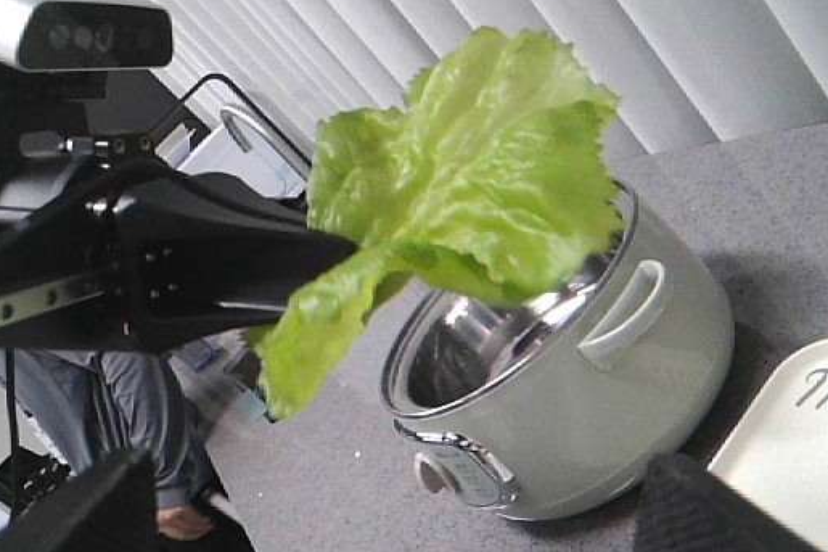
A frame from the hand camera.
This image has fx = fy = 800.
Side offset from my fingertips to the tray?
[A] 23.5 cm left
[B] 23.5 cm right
B
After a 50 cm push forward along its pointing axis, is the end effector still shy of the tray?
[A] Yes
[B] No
B
